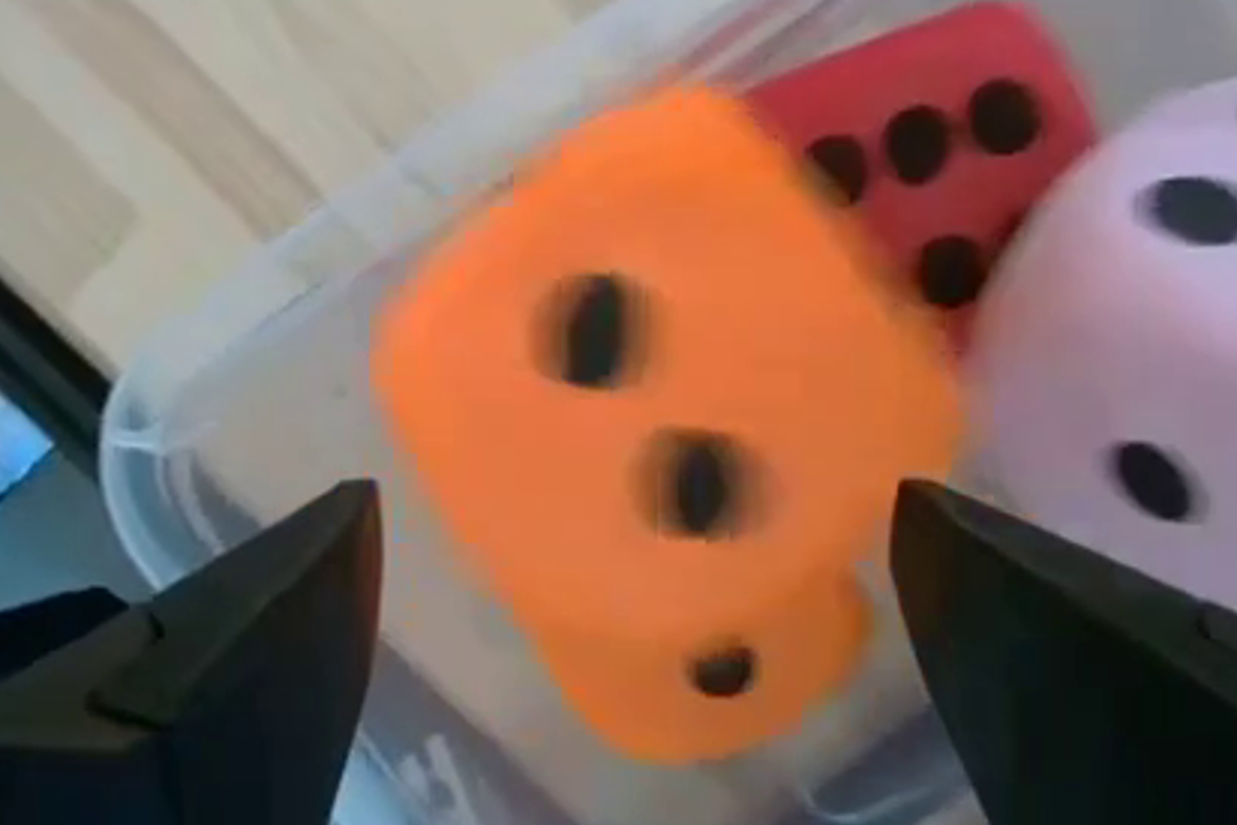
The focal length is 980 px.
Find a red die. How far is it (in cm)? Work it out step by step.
Pixel: (938, 121)
Edges: (860, 214), (1053, 43)
Size in the image = √((1053 - 860)² + (214 - 43)²) = 258 px
Physical size ≈ 5.4 cm
Depth = focal length · physical size / size in the image = 980 · 5.4 / 258 = 20.5 cm
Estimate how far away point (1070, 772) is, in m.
0.077
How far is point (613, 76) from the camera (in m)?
0.295
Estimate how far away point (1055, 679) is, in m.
0.078
